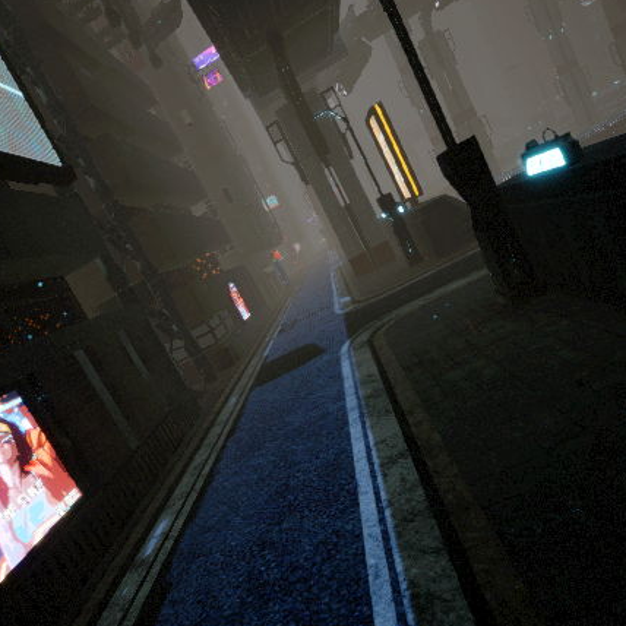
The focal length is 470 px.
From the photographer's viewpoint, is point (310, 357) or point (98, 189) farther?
point (98, 189)

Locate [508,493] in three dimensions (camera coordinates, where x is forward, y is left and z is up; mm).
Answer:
(4235, -1708, -1610)

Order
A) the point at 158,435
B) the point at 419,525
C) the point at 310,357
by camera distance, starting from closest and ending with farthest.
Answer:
the point at 419,525
the point at 158,435
the point at 310,357

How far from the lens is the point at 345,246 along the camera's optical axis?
2410cm

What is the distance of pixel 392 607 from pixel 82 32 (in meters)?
23.4

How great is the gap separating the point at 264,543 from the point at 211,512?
1.67m

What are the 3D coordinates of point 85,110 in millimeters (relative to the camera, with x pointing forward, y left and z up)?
(16309, 8074, 7121)

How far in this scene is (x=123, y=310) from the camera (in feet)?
36.5

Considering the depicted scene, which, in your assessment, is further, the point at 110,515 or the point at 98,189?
the point at 98,189

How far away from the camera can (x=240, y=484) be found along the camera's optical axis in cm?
700

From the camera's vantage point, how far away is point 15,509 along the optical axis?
222 inches

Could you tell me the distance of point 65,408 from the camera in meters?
7.39

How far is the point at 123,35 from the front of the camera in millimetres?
24954

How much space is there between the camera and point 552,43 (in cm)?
5916

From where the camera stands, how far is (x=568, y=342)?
6551 mm

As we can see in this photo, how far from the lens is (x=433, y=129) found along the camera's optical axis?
60765mm

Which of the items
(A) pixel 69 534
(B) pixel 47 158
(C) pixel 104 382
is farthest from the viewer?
(B) pixel 47 158

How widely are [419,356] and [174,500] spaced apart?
5056 millimetres

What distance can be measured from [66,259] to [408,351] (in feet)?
25.7

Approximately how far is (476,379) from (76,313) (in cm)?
969

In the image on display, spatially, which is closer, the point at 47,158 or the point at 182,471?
the point at 182,471

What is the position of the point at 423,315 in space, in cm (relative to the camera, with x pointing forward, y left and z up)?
(1145, -257, -9)

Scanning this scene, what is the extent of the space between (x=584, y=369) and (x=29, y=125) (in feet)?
39.1
